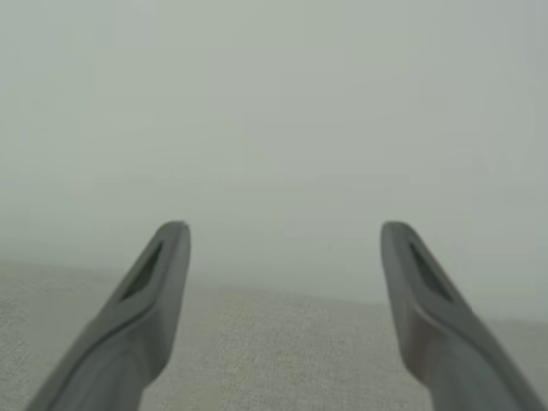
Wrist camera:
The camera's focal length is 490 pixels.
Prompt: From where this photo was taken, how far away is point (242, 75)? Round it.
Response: ~62 cm

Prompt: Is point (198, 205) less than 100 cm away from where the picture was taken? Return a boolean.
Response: True

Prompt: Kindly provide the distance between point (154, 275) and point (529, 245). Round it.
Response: ~61 cm

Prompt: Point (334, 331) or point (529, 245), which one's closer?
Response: Point (334, 331)

